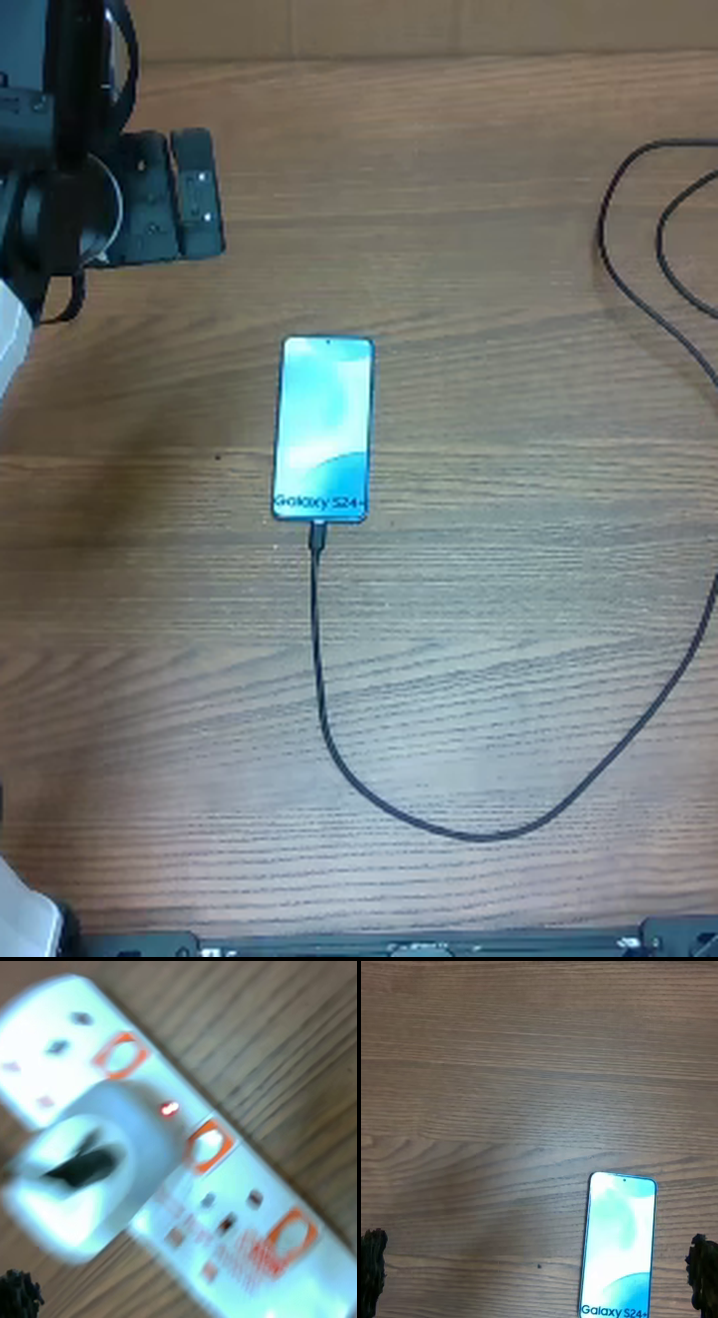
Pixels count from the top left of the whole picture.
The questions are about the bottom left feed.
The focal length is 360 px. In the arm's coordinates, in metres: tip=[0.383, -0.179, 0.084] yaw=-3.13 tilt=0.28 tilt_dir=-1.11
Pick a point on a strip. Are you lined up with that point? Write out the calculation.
Strip: at (244, 1229)
Where the gripper would land: (233, 1213)
Error right in the picture ≈ 0.005 m
Error up in the picture ≈ -0.007 m
Picture right, in the arm's axes = (cos(yaw), sin(yaw)) = (cos(-3.13), sin(-3.13)) = (-1.000, -0.012)
Picture up, in the arm's axes = (-sin(yaw), cos(yaw)) = (0.012, -1.000)
Move = error right · picture right + error up · picture up = 0.005 · (-1.000, -0.012) + (-0.007) · (0.012, -1.000) = (-0.005, 0.007) m
Goal = tip + move = (0.383, -0.179) + (-0.005, 0.007) = (0.378, -0.172) m
Length of the move = √((-0.005)² + 0.007²) = 0.009 m
Lined up (within 0.02 m)? 0.009 < 0.02, so yes
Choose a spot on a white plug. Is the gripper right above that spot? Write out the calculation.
White plug: at (78, 1189)
Where the gripper would land: (233, 1213)
Error right in the picture ≈ -0.049 m
Error up in the picture ≈ 0.021 m
Picture right, in the arm's axes = (cos(yaw), sin(yaw)) = (cos(-3.13), sin(-3.13)) = (-1.000, -0.012)
Picture up, in the arm's axes = (-sin(yaw), cos(yaw)) = (0.012, -1.000)
Move = error right · picture right + error up · picture up = -0.049 · (-1.000, -0.012) + 0.021 · (0.012, -1.000) = (0.049, -0.020) m
Goal = tip + move = (0.383, -0.179) + (0.049, -0.020) = (0.432, -0.199) m
Length of the move = √(0.049² + (-0.020)²) = 0.053 m
Lined up (within 0.02 m)? 0.053 ≥ 0.02, so no
